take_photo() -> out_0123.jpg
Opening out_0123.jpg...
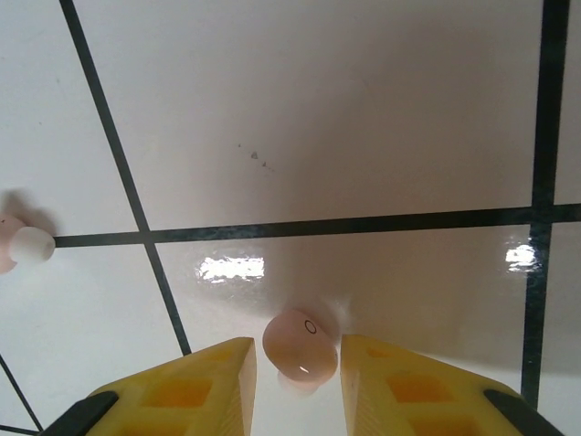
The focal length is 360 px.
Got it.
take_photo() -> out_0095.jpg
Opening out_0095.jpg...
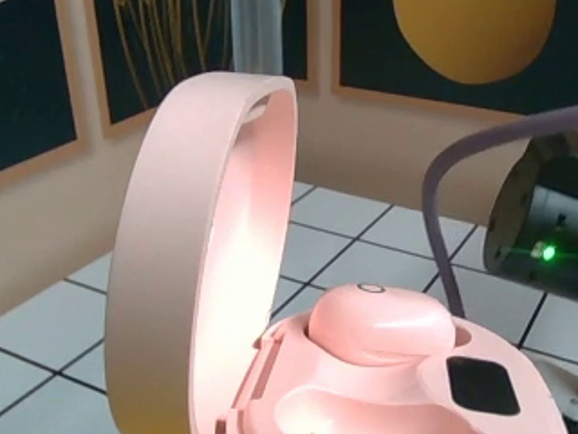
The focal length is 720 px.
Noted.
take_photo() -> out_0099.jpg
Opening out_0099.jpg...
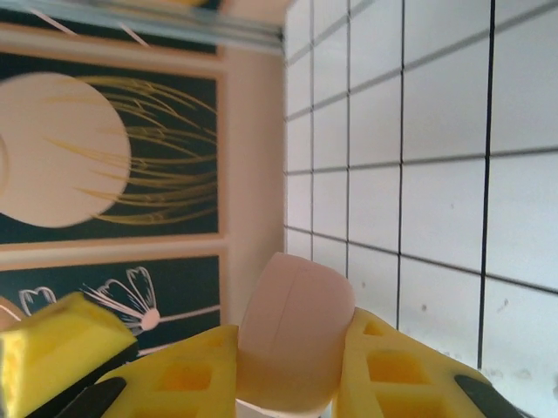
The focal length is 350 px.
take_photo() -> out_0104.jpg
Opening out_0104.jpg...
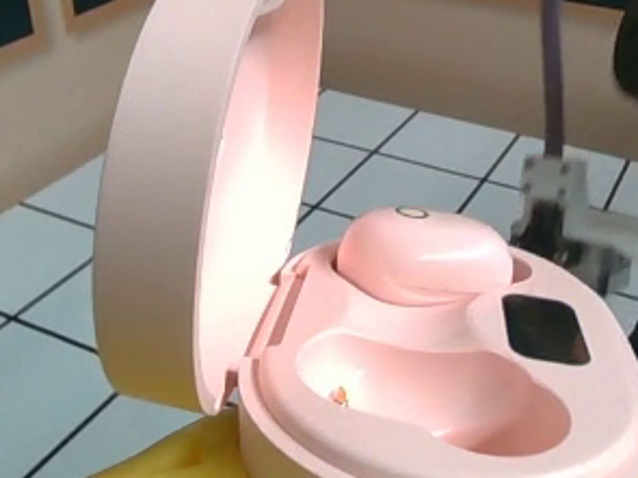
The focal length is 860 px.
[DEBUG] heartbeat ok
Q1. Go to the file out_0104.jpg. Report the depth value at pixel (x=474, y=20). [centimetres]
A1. 78.8

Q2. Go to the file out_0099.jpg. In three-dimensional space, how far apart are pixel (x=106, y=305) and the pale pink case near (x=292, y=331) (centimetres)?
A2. 64.5

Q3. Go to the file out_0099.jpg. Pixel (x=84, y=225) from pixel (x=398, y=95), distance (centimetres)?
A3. 54.7

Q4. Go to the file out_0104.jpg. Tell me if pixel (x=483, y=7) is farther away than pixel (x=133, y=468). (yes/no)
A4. Yes.

